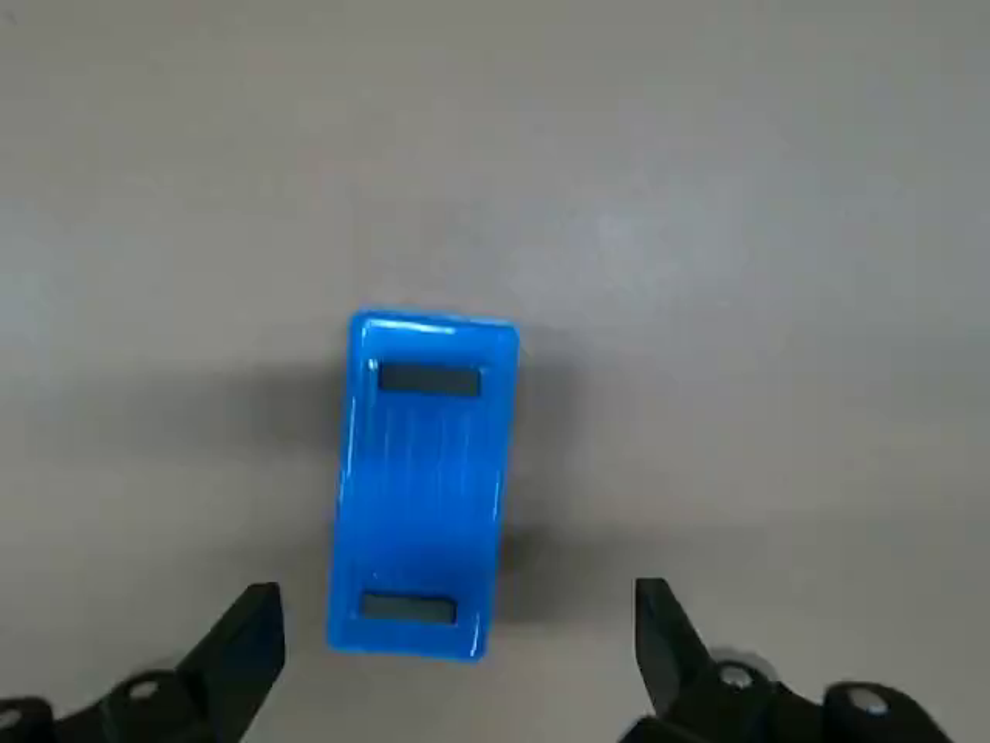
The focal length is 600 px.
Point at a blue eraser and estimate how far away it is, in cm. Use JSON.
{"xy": [430, 378], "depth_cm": 17.9}
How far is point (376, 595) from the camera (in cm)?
18.6
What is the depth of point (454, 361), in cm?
17.9
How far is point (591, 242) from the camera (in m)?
0.210
